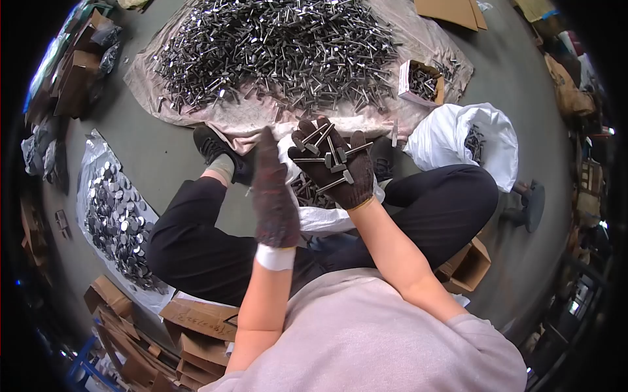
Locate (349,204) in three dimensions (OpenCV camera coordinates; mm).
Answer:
(53, 9, 325)

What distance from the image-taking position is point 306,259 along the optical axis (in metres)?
0.429

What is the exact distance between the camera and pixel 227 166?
0.500m

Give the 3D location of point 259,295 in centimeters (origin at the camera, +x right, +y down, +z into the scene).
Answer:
(-8.2, 13.8, 25.5)

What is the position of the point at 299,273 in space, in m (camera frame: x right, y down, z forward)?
(-0.037, 0.155, 0.399)

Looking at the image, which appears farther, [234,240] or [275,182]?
[234,240]

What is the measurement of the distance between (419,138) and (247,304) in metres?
0.667

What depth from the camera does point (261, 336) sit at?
0.260 m

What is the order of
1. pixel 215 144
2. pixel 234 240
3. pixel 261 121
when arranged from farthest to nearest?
pixel 261 121 → pixel 215 144 → pixel 234 240

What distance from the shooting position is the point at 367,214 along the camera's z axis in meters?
0.317

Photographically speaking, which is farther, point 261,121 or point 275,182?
point 261,121

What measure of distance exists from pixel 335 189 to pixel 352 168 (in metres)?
0.043

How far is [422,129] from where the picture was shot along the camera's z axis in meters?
0.581

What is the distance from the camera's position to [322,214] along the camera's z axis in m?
0.449

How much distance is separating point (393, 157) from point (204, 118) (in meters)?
0.649

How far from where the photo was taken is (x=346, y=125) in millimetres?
585

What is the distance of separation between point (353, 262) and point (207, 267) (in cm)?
28.1

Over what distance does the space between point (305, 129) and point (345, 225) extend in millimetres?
217

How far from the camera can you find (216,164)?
0.490 m

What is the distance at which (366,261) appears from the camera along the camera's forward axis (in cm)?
38.9

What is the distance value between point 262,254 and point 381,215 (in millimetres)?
193

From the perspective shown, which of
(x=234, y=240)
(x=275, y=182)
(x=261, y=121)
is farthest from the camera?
(x=261, y=121)
